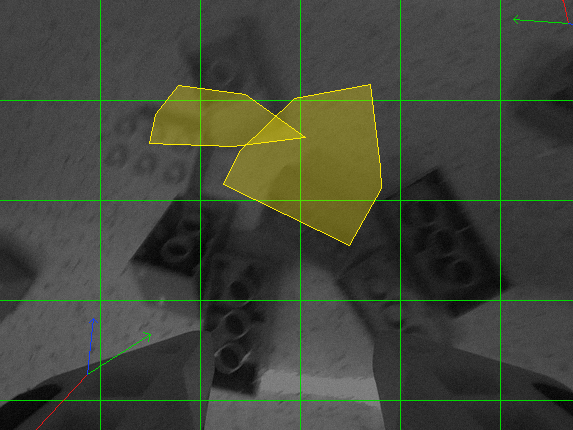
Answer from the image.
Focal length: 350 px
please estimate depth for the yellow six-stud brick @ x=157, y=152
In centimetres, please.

17.5 cm.

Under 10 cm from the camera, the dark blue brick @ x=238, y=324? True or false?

False.

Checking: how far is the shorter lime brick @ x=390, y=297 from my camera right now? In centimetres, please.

16.9 cm.

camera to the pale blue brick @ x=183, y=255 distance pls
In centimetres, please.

16.2 cm.

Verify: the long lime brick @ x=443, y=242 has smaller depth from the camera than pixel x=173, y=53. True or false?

True.

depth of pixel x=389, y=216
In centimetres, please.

16.3 cm.

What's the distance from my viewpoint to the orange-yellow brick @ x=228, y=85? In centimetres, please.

17.1 cm.

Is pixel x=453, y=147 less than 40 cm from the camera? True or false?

True.

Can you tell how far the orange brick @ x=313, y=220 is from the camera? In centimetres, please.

15.6 cm.

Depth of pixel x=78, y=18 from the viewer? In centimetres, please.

20.3 cm.

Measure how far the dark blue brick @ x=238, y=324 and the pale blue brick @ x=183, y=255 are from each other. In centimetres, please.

4.1 cm.

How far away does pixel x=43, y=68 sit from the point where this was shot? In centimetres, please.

20.4 cm.

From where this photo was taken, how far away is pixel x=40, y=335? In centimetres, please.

20.0 cm.

